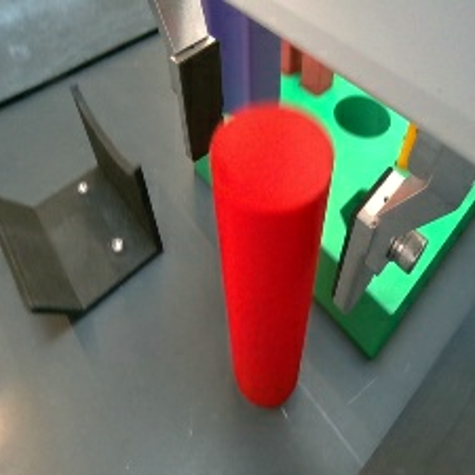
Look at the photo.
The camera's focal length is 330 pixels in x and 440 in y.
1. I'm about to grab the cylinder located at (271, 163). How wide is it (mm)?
The estimated width of the cylinder located at (271, 163) is 42 millimeters.
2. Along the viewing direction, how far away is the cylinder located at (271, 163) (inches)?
Measured from the camera, the cylinder located at (271, 163) is 5 inches away.
